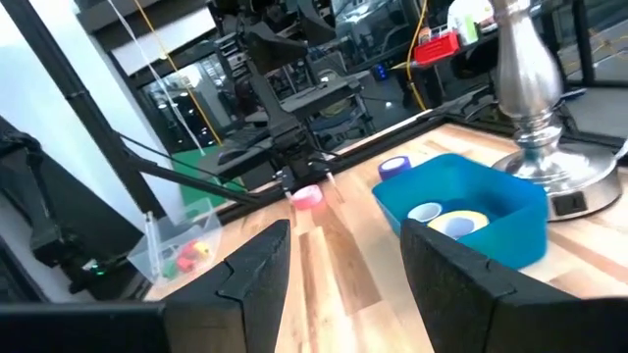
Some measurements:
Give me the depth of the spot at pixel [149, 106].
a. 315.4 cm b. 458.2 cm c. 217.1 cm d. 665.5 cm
a. 315.4 cm
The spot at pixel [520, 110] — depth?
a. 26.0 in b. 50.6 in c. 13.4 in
c. 13.4 in
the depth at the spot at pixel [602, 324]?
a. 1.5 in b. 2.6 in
a. 1.5 in
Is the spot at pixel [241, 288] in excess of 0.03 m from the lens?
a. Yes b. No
a. Yes
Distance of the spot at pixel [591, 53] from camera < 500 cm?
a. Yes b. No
a. Yes
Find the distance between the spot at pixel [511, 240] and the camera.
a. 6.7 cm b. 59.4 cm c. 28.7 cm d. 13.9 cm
c. 28.7 cm
